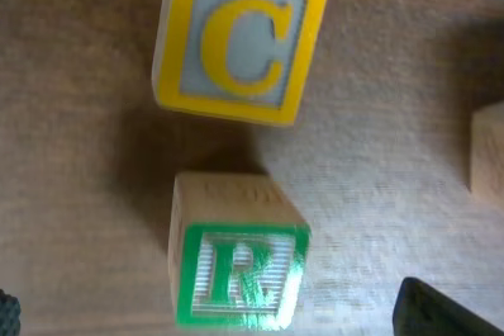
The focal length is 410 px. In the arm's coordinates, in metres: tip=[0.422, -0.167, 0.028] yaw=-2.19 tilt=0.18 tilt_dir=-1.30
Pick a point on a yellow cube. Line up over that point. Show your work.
Yellow cube: pixel (245, 1)
Where the gripper would land: (185, 297)
Gap right in the picture ≈ 0.011 m
Gap up in the picture ≈ 0.068 m
Picture right, in the arm's axes = (cos(yaw), sin(yaw)) = (cos(-2.19), sin(-2.19)) = (-0.580, -0.814)
Picture up, in the arm's axes = (-sin(yaw), cos(yaw)) = (0.814, -0.580)
Move = gap right * picture right + gap up * picture up = 0.011 * (-0.580, -0.814) + 0.068 * (0.814, -0.580) = (0.049, -0.048) m
New position = tip + move = (0.422, -0.167) + (0.049, -0.048) = (0.471, -0.215) m
Distance to move = sqrt(0.049^2 + (-0.048)^2) = 0.069 m
Lined up already (within 0.02 m)? 0.069 >= 0.02, so no
